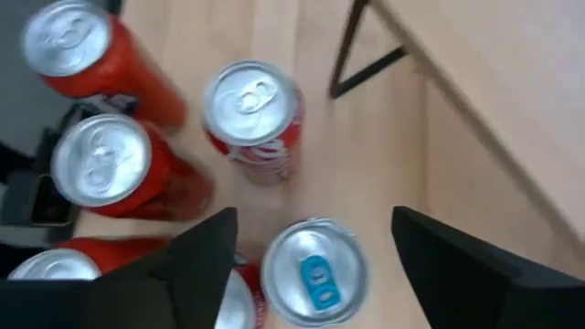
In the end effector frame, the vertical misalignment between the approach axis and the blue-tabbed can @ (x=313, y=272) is 4.3 centimetres down.
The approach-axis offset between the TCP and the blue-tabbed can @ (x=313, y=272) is 2.1 centimetres.
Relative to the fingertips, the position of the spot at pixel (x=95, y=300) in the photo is lower.
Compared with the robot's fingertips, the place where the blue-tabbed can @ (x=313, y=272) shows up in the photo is lower.
